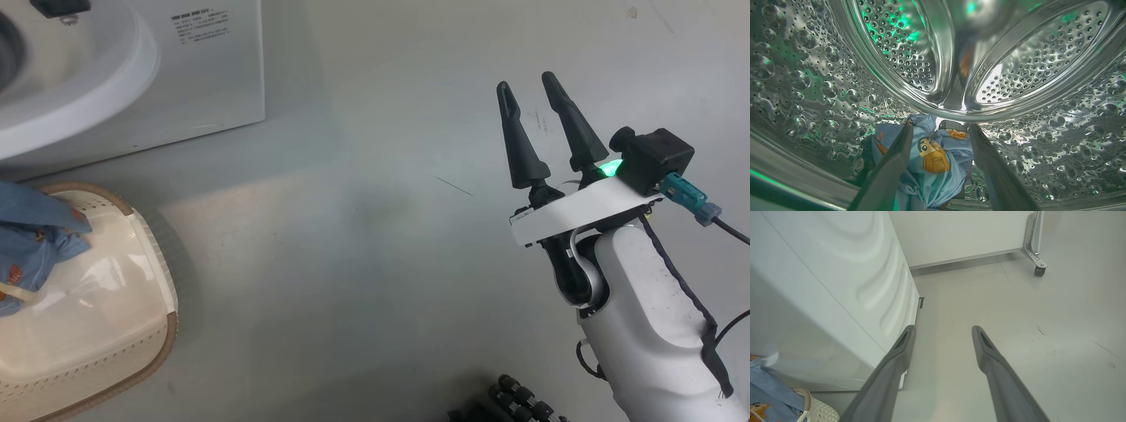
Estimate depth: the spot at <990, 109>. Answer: The depth at the spot at <990, 109> is 28.5 centimeters.
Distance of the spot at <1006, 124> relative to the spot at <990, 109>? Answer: In the real scene, the spot at <990, 109> and the spot at <1006, 124> are separated by 4.2 centimeters, point to point.
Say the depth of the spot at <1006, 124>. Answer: Along the camera's viewing axis, the spot at <1006, 124> is 25.9 centimeters out.
